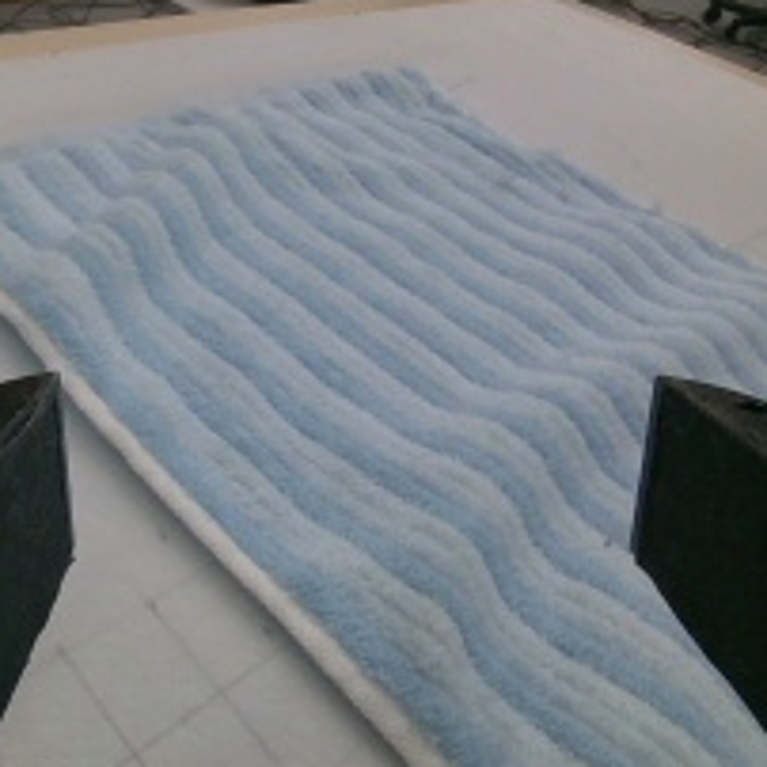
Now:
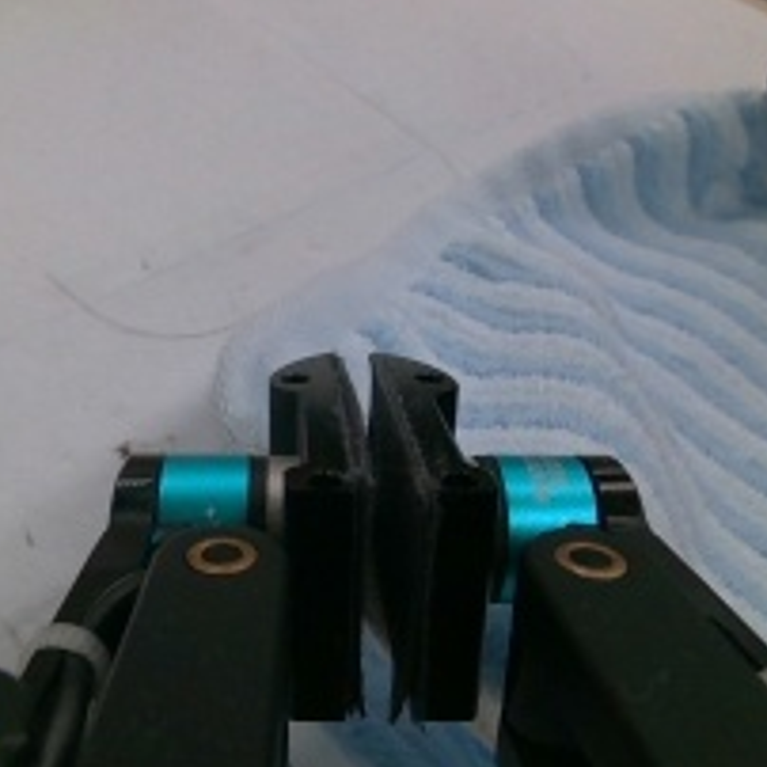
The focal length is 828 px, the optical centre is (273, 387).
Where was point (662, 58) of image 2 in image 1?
[708, 148]
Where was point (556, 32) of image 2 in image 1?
[605, 128]
